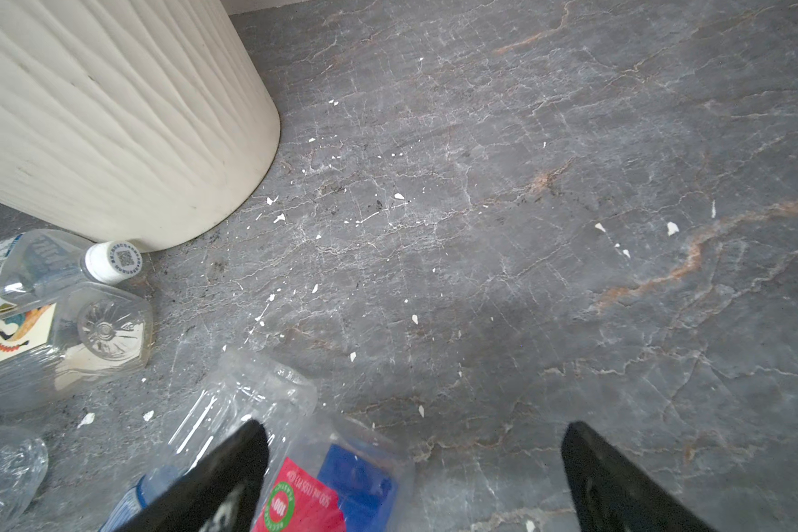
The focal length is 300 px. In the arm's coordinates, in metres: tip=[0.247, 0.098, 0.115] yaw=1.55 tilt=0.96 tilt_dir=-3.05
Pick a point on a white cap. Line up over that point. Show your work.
White cap: at (113, 261)
Going straight down, the gripper lands at: (441, 430)
Offset right in the picture ~ -0.245 m
Offset up in the picture ~ 0.112 m
Picture right, in the arm's axes = (cos(yaw), sin(yaw)) = (cos(1.55), sin(1.55)) = (0.021, 1.000)
Picture up, in the arm's axes = (-sin(yaw), cos(yaw)) = (-1.000, 0.021)
Move = offset right * picture right + offset up * picture up = -0.245 * (0.021, 1.000) + 0.112 * (-1.000, 0.021) = (-0.117, -0.243) m
New position = tip + move = (0.247, 0.098) + (-0.117, -0.243) = (0.130, -0.145) m
Length of the move = sqrt((-0.117)**2 + (-0.243)**2) = 0.270 m
Lined up before the move (within 0.02 m)? 0.270 >= 0.02, so no
